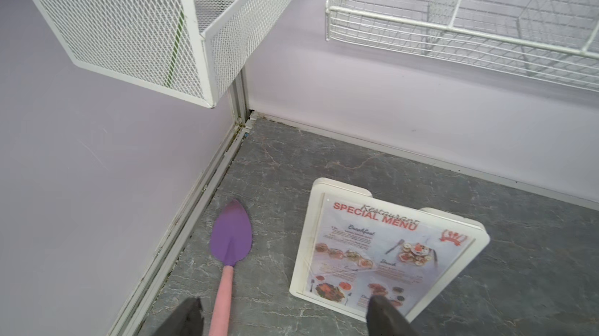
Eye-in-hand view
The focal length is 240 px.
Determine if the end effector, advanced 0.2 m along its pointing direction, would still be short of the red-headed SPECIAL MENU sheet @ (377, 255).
nope

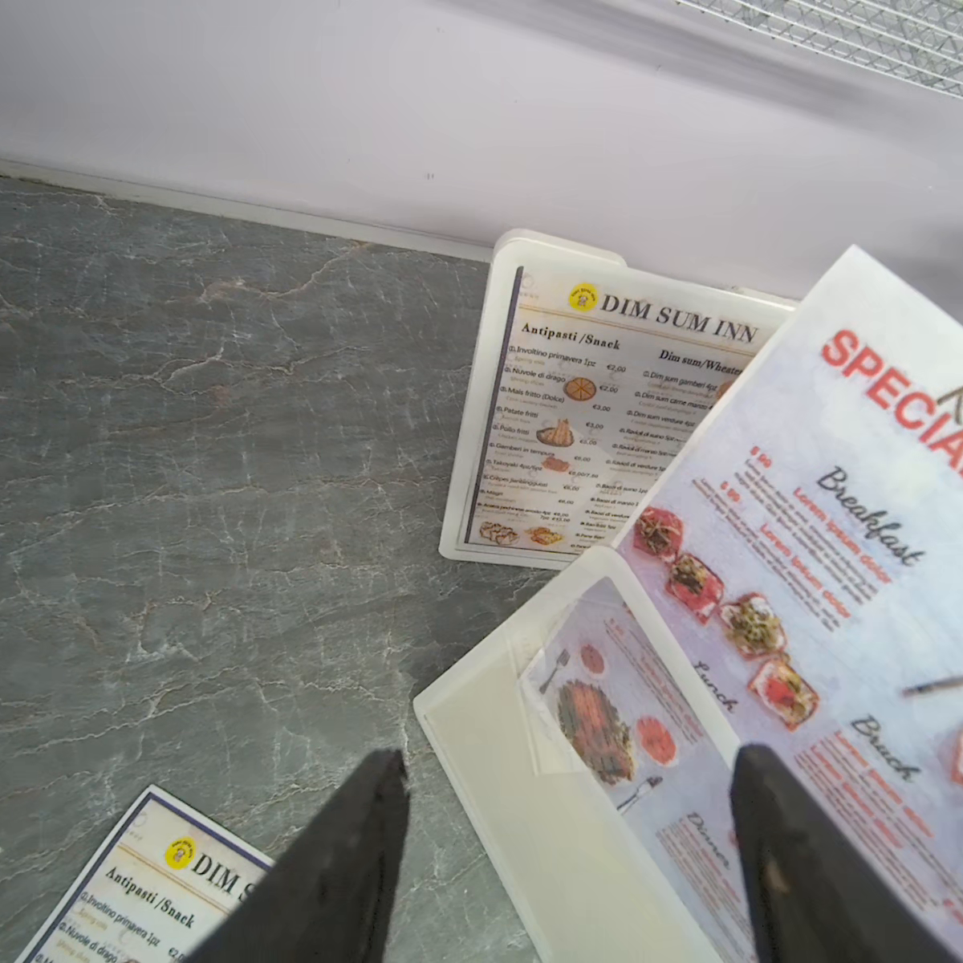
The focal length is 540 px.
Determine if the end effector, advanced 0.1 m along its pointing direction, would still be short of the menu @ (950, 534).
nope

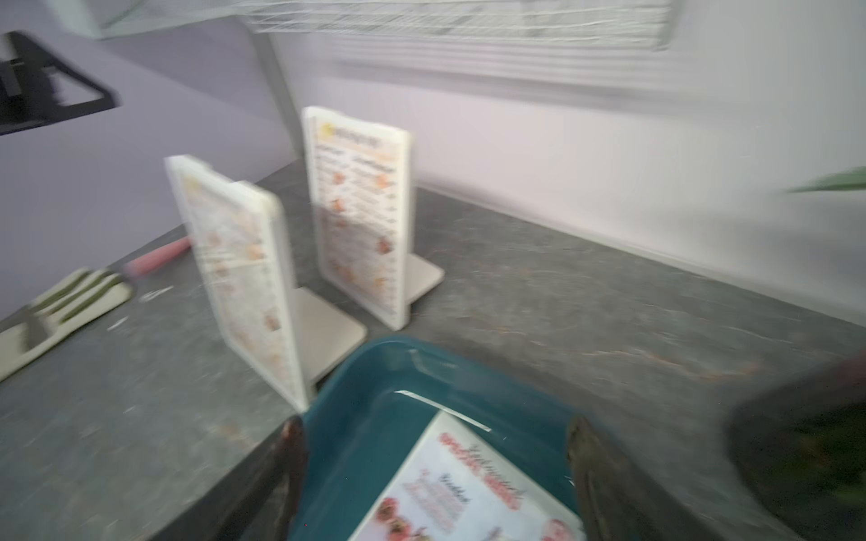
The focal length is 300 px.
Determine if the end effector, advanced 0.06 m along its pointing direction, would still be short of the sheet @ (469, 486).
yep

